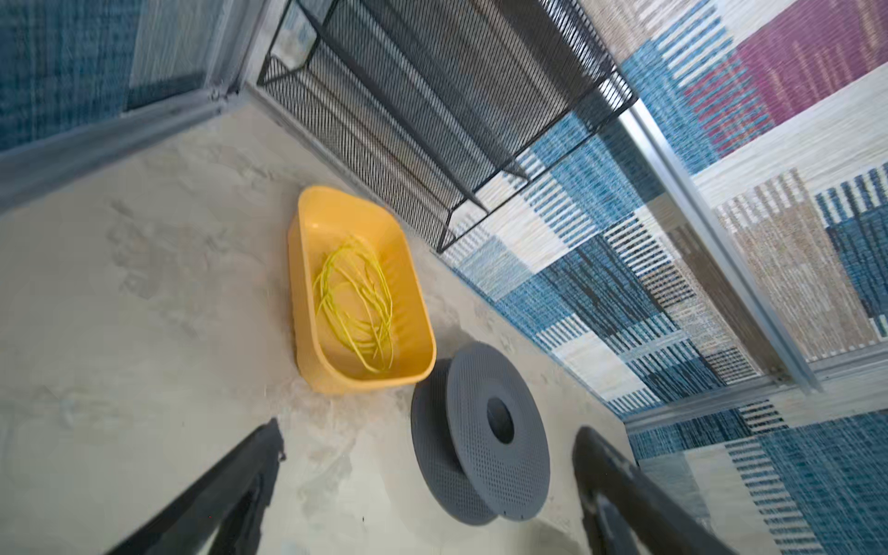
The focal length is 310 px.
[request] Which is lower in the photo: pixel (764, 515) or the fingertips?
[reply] Pixel (764, 515).
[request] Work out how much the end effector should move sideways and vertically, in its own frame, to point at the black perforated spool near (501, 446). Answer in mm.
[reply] 95 mm right, 267 mm down.
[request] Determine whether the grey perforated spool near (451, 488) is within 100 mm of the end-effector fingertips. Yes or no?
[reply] No.
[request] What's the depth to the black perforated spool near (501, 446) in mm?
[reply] 383 mm.
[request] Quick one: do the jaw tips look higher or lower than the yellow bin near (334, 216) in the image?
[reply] Lower.
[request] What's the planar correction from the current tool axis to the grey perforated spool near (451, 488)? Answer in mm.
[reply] 34 mm right, 309 mm down.
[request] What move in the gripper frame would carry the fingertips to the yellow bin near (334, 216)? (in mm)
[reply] 125 mm left, 49 mm down, 365 mm forward.
